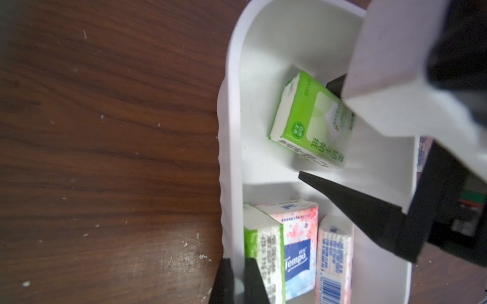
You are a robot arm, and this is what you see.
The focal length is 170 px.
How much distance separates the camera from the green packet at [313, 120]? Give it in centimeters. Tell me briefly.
Somewhere near 13.6 cm.
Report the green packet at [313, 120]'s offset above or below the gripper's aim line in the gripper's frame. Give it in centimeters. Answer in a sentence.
The green packet at [313, 120] is 5.5 cm up.
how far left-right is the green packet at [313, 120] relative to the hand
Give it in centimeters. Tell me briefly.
About 5.6 cm to the right, I think.
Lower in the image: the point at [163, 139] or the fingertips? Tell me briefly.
In the image, the fingertips appear lower than the point at [163, 139].
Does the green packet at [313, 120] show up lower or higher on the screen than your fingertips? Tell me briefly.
The green packet at [313, 120] is higher in the image.
